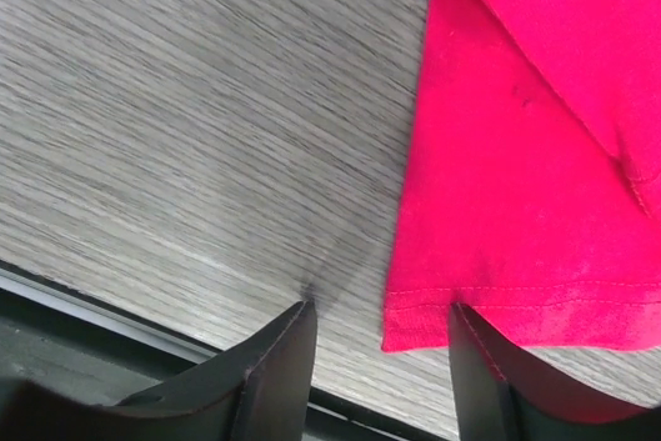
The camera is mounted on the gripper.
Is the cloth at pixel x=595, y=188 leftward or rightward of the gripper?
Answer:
Right.
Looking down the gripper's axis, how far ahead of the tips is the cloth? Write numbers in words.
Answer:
Seventeen millimetres.
